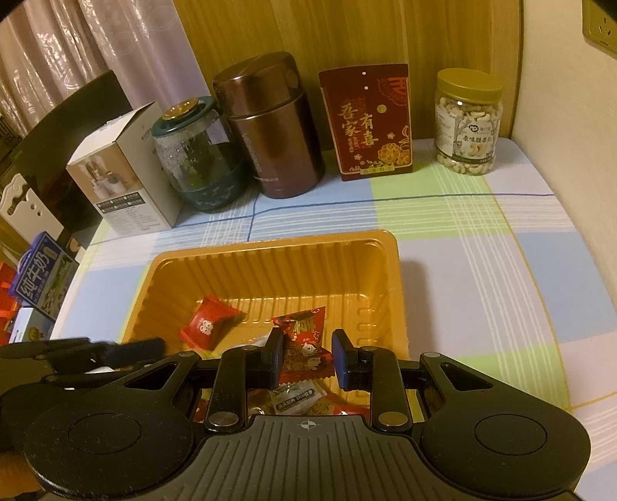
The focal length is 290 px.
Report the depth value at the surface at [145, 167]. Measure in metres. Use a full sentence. The z-distance from the camera to the surface at [145, 167] is 0.360 m.
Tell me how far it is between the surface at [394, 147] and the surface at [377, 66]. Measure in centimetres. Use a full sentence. In the real scene, the surface at [394, 147] and the surface at [377, 66] are separated by 11.9 cm, point to point.
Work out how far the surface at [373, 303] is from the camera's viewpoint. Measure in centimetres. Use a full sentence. The distance between the lens and the surface at [373, 303] is 27.5 cm.
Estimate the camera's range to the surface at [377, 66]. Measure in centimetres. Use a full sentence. From the lens, the surface at [377, 66] is about 25.9 cm away.
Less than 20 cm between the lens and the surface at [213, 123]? no
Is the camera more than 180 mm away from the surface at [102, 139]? yes
